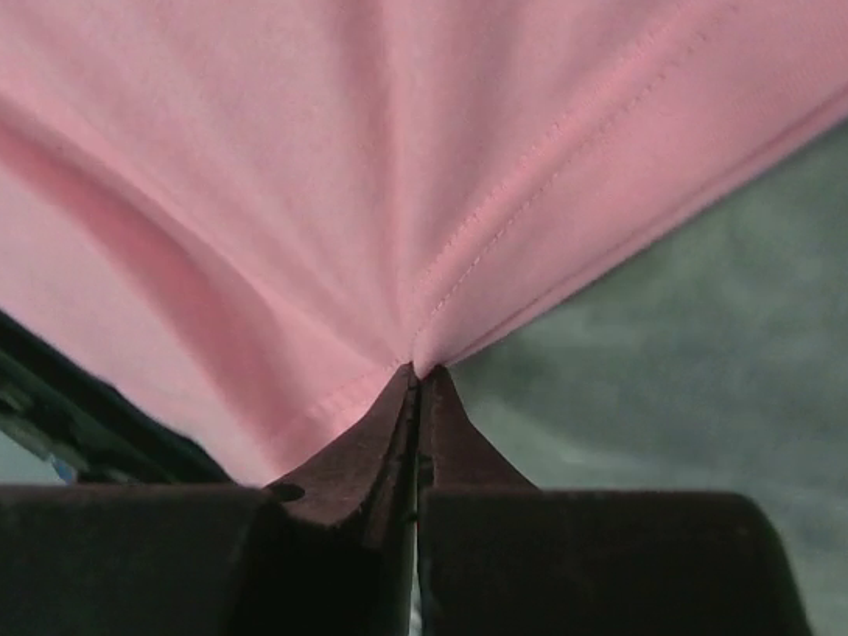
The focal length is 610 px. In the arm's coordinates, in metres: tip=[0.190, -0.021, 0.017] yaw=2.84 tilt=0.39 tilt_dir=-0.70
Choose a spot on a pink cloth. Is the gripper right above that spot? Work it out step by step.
Pink cloth: at (257, 168)
Spot straight below the gripper: (436, 352)
Offset right in the image ≈ -0.042 m
Offset up in the image ≈ 0.044 m
Image right, in the arm's axes = (cos(yaw), sin(yaw)) = (cos(2.84), sin(2.84)) = (-0.955, 0.297)
Image up, in the arm's axes = (-sin(yaw), cos(yaw)) = (-0.297, -0.955)
Move = offset right × image right + offset up × image up = -0.042 × (-0.955, 0.297) + 0.044 × (-0.297, -0.955) = (0.027, -0.054) m
Goal = tip + move = (0.190, -0.021) + (0.027, -0.054) = (0.217, -0.075) m
Distance to move = √(0.027² + (-0.054)²) = 0.060 m
Lined up (within 0.02 m)? 0.060 ≥ 0.02, so no
